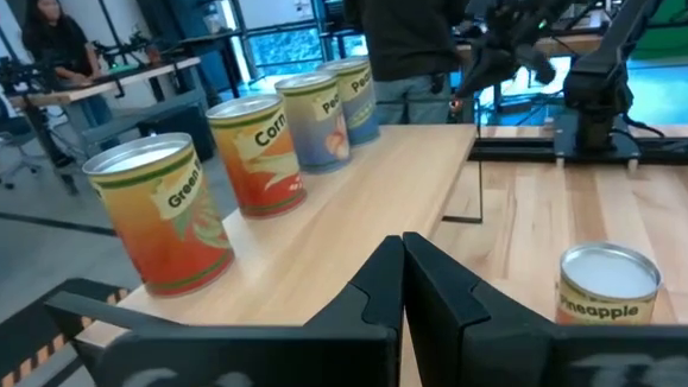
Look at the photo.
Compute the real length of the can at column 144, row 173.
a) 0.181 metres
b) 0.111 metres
b) 0.111 metres
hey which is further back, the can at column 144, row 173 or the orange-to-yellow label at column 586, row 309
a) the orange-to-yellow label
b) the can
a) the orange-to-yellow label
